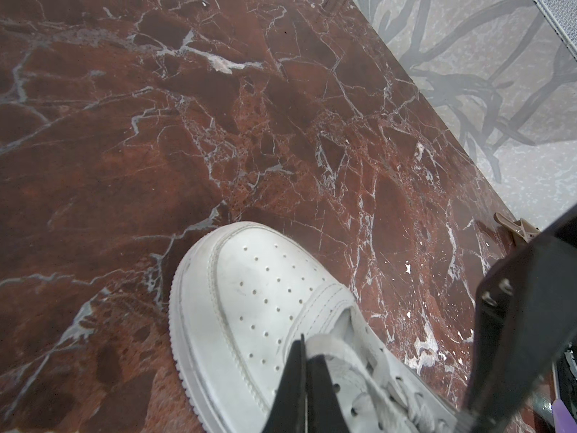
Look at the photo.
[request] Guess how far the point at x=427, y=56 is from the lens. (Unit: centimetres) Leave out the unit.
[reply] 54.1
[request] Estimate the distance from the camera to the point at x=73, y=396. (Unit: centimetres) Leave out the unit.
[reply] 12.6
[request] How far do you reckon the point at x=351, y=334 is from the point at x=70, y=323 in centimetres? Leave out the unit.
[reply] 14.6
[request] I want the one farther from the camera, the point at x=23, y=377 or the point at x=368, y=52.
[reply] point at x=368, y=52
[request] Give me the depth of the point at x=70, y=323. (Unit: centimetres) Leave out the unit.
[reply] 13.5
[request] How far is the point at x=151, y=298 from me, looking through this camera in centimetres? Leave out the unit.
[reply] 15.5
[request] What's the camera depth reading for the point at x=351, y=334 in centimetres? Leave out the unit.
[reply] 12.6
